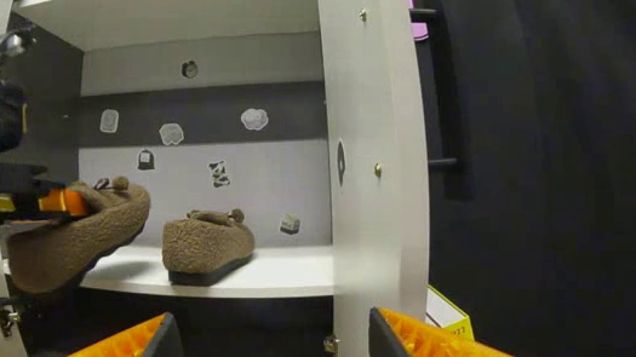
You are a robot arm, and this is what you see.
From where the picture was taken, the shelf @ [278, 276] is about 535 mm away.
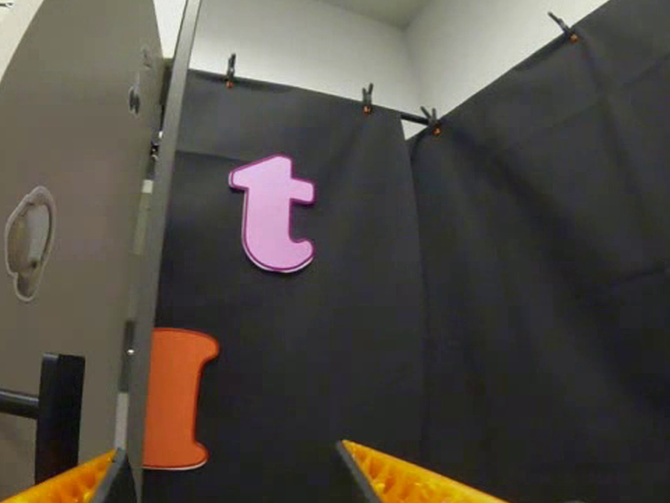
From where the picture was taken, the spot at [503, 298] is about 822 mm away.
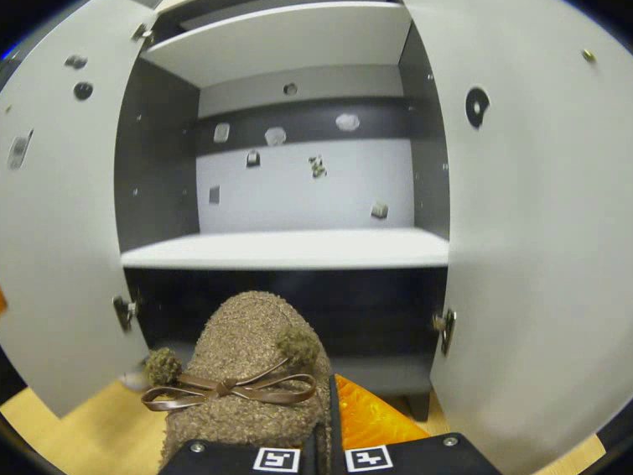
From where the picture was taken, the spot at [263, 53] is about 471 mm away.
